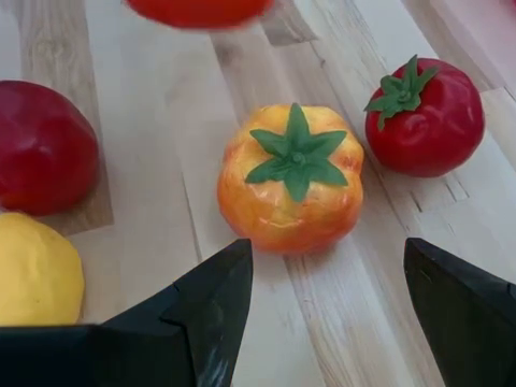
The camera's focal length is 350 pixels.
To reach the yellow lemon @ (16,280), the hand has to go left.
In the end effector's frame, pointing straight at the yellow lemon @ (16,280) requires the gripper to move down.
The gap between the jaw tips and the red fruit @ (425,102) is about 11.8 cm.
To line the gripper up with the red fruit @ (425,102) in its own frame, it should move 5.7 cm right and 3.8 cm up.
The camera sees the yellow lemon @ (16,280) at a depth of 14.8 cm.
